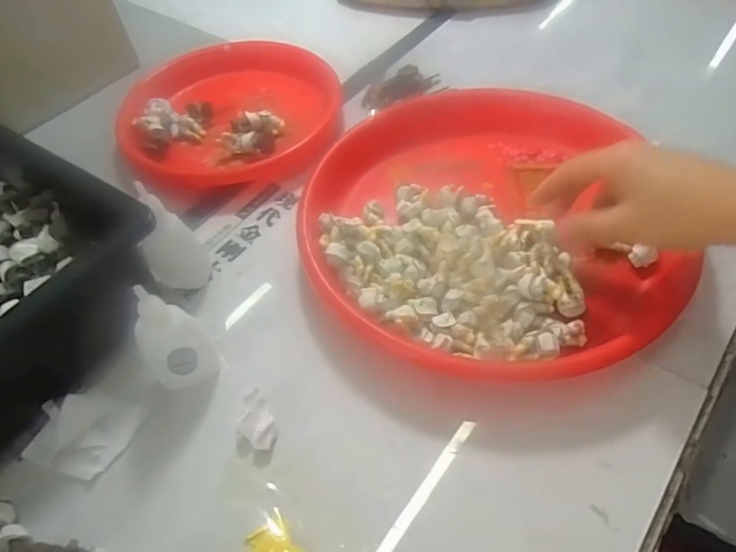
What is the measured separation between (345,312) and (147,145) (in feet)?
0.96

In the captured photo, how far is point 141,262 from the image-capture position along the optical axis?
1.282 ft

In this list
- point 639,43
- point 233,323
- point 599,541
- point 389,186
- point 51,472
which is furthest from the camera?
point 639,43

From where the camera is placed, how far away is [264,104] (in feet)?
1.87

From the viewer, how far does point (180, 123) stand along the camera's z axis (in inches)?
21.24

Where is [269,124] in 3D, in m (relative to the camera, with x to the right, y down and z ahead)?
(-0.097, -0.149, 0.527)

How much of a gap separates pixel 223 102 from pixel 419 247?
0.962 feet

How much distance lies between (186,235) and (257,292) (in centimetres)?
6.9

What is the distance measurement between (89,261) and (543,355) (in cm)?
31.3

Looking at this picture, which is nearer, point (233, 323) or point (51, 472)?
point (51, 472)

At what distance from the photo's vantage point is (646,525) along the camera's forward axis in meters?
0.30

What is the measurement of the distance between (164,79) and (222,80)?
0.06 m

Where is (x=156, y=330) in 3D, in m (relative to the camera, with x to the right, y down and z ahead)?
(-0.130, 0.033, 0.328)

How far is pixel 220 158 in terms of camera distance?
20.66 inches

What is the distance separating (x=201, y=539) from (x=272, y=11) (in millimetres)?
645

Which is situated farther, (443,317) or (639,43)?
(639,43)

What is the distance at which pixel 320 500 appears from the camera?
321 mm

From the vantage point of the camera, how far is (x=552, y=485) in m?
0.32

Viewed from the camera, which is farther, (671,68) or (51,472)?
(671,68)

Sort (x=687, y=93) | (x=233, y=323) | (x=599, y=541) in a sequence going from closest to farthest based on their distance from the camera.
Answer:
(x=599, y=541), (x=233, y=323), (x=687, y=93)

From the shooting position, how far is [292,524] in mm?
315

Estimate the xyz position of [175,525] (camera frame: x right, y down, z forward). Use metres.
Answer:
(-0.114, 0.148, 0.317)

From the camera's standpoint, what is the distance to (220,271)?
438 millimetres
